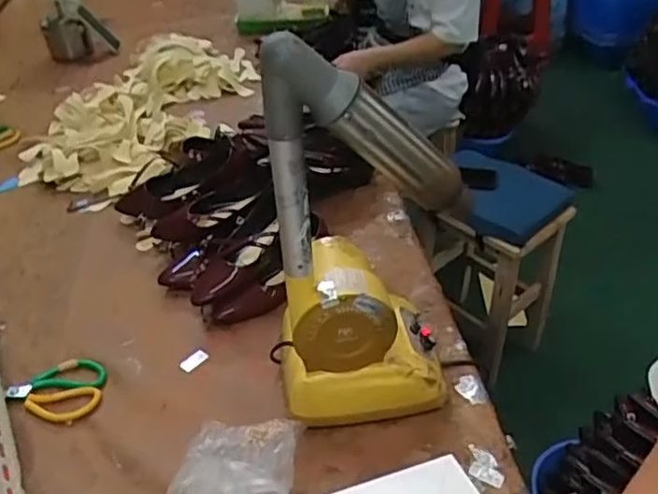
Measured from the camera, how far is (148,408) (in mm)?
883

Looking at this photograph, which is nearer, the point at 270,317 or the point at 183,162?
the point at 270,317

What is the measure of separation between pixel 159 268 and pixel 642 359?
1405 mm

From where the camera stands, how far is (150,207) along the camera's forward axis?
3.944ft

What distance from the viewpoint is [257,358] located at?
94.1 centimetres

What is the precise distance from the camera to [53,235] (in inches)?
47.22

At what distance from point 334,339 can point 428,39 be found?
1.257m

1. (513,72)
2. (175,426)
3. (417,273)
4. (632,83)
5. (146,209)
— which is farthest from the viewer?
(632,83)

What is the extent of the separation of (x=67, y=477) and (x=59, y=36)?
173.9 centimetres

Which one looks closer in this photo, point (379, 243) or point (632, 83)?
point (379, 243)

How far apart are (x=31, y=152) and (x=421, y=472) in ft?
4.143

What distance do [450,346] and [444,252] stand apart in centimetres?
84.0

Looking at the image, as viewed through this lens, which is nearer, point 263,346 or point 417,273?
point 263,346

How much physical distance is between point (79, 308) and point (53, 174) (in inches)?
18.63

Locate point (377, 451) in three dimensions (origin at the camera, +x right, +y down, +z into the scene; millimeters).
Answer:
(62, 262, 798)

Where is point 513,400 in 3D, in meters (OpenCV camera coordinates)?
(0.517, 0.431, 1.744)

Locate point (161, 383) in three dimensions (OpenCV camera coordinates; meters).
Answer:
(-0.247, 0.200, 0.916)

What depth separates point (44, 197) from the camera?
133.2 cm

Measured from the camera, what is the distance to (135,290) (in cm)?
106.5

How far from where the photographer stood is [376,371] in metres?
0.802

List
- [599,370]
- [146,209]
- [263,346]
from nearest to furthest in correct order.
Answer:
[263,346] → [146,209] → [599,370]

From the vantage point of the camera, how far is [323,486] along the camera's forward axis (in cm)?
74.3

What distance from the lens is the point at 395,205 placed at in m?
1.237
